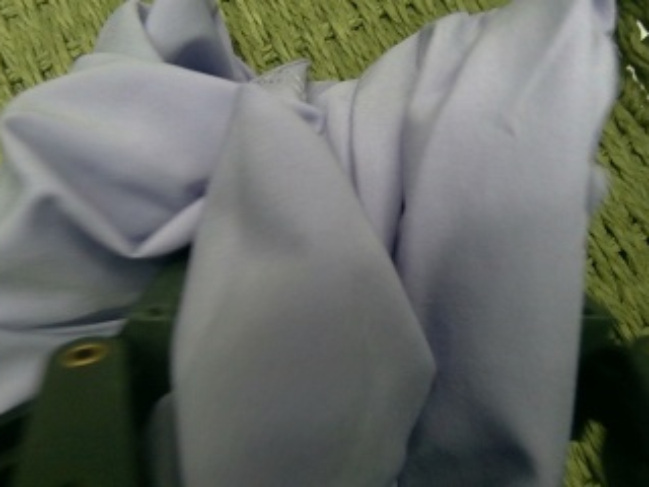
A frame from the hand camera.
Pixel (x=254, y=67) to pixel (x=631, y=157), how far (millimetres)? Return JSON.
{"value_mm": 114}
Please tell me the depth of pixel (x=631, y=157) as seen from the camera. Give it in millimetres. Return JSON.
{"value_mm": 131}
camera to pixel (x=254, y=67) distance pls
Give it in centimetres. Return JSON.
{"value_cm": 13.2}
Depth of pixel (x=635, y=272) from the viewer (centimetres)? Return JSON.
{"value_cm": 12.5}
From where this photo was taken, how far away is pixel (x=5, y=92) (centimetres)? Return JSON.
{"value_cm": 13.2}
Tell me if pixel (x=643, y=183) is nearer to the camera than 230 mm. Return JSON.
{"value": true}
